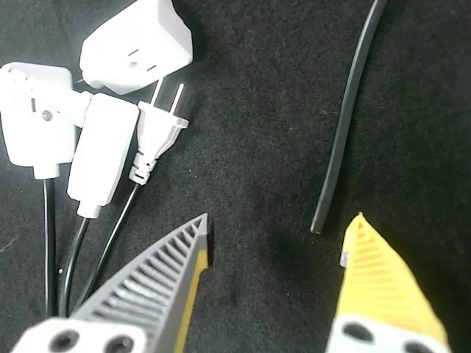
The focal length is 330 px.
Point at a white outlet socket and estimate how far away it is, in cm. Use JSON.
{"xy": [137, 45], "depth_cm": 15.4}
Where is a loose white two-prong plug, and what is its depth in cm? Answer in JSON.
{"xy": [156, 132], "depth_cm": 16.2}
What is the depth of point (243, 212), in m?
0.152
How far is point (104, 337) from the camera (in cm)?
6.9
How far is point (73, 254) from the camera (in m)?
0.170
